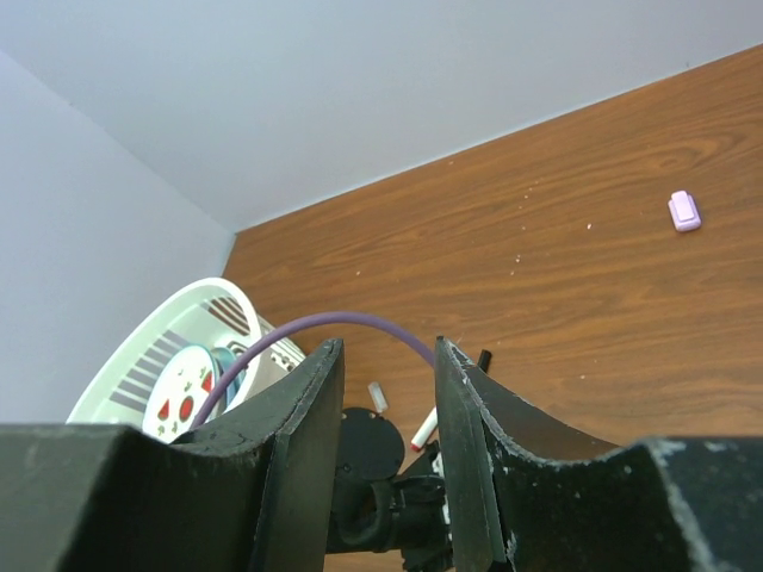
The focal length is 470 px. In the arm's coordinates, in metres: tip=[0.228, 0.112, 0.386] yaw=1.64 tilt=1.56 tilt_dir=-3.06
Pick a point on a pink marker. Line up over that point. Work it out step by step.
Pink marker: pixel (427, 428)
Spot straight below the gripper: (629, 548)
Offset right in the picture ≈ -0.179 m
Offset up in the picture ≈ 0.142 m
Picture right, in the arm's axes = (cos(yaw), sin(yaw)) = (cos(1.64), sin(1.64)) = (-0.069, 0.998)
Picture up, in the arm's axes = (-sin(yaw), cos(yaw)) = (-0.998, -0.069)
Move = offset right × picture right + offset up × picture up = -0.179 × (-0.069, 0.998) + 0.142 × (-0.998, -0.069) = (-0.129, -0.188) m
Goal = tip + move = (0.228, 0.112) + (-0.129, -0.188) = (0.099, -0.076) m
Length of the move = √((-0.129)² + (-0.188)²) = 0.228 m
Already lined up (within 0.02 m)? 0.228 ≥ 0.02, so no
